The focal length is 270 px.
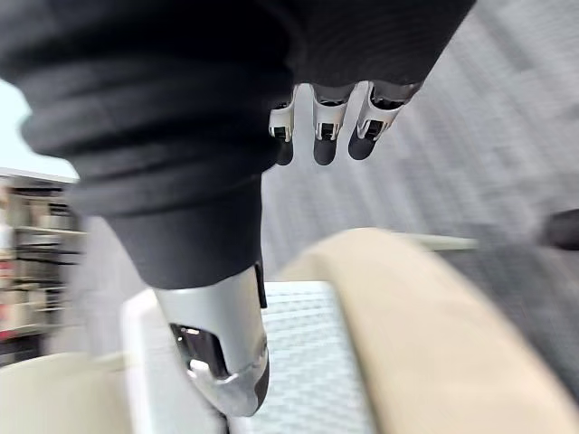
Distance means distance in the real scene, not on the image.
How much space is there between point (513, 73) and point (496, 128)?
11.0cm

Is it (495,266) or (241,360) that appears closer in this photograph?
(241,360)

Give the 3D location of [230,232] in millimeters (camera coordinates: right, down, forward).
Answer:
(-12, 1, 61)

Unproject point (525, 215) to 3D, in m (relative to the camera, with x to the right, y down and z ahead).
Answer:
(0.456, -0.020, 0.510)

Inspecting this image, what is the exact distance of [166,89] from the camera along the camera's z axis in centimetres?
4.3

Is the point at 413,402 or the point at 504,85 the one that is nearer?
the point at 413,402

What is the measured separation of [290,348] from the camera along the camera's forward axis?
0.208 meters

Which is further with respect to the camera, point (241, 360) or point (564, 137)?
point (564, 137)

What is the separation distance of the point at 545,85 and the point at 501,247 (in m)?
0.313

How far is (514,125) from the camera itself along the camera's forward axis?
0.530 m

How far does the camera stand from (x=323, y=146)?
182 millimetres

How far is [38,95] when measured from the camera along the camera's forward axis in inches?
1.71

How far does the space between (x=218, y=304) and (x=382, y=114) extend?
0.391 feet

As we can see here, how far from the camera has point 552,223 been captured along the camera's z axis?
0.481 meters

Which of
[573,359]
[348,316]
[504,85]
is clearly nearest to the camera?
[348,316]

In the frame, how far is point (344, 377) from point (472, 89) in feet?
2.171

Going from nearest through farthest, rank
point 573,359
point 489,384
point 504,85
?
point 489,384
point 573,359
point 504,85

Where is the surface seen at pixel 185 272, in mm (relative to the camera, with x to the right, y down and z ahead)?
(-22, 10, 60)

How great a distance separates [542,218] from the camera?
0.492 meters

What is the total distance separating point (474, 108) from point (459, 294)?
0.547m

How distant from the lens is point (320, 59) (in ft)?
0.214

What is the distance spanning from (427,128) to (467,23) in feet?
0.768

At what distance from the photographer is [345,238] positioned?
0.962 feet
